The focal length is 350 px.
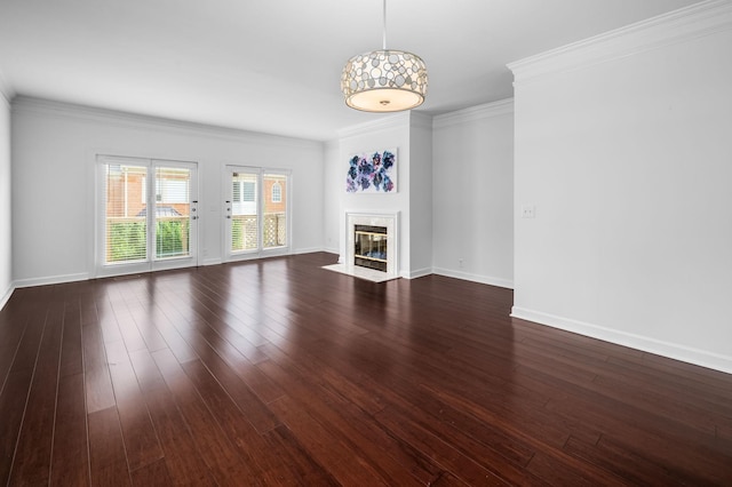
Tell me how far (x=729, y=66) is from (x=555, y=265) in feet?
6.49

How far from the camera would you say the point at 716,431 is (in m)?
1.98

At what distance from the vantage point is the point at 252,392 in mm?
2344

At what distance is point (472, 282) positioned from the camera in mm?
5574

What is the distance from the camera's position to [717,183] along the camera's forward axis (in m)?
2.70

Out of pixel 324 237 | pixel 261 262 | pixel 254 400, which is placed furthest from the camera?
pixel 324 237

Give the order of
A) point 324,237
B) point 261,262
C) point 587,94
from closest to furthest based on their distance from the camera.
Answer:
1. point 587,94
2. point 261,262
3. point 324,237

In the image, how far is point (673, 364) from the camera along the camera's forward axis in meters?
2.81

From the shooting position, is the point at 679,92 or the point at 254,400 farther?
the point at 679,92

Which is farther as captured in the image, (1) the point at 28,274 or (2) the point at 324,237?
(2) the point at 324,237

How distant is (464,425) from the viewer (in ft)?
6.57

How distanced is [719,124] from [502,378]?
254 centimetres

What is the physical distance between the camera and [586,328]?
339 cm

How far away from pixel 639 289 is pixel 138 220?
278 inches

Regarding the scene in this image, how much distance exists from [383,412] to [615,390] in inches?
63.4

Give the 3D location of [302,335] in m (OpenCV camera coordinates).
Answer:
(-0.60, 0.87, 3.35)

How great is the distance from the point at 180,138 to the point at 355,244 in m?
3.76

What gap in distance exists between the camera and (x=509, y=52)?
3.48 meters

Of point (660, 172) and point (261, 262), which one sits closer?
point (660, 172)

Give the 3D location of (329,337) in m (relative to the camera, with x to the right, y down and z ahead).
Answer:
(-0.34, 0.88, 3.30)

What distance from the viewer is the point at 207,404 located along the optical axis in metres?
2.21

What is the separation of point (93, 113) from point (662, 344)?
7.81 meters

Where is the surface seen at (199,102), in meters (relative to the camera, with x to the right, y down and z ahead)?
(-2.45, -2.08, 5.21)
